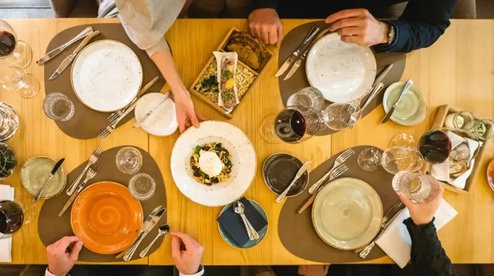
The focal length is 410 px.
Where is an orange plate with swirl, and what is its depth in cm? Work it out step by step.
Location: (106, 217)
Edge pixels: (89, 186), (124, 248)
Apparent span = sqrt((124 - 89)**2 + (248 - 186)**2) = 71 px
Actual span ~ 24.5 cm
Depth = focal length * actual span / apparent span = 410 * 24.5 / 71 = 141.5 cm
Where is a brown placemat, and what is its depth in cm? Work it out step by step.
Location: (111, 174)
Edge pixels: (39, 233), (162, 179)
Apparent span = sqrt((162 - 39)**2 + (233 - 179)**2) = 134 px
Actual span ~ 46.3 cm
Depth = focal length * actual span / apparent span = 410 * 46.3 / 134 = 141.7 cm
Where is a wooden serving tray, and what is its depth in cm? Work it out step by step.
Location: (243, 65)
Edge pixels: (205, 101), (261, 42)
Apparent span = sqrt((261 - 205)**2 + (101 - 42)**2) = 81 px
Actual span ~ 27.7 cm
Depth = focal length * actual span / apparent span = 410 * 27.7 / 81 = 140.2 cm
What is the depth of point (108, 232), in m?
1.419
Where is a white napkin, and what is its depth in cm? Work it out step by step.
Location: (402, 237)
Edge pixels: (383, 250), (451, 206)
Apparent span = sqrt((451 - 383)**2 + (250 - 206)**2) = 81 px
Actual span ~ 28.2 cm
Depth = focal length * actual span / apparent span = 410 * 28.2 / 81 = 142.7 cm
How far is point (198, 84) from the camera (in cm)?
141.2
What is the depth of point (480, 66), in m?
1.497
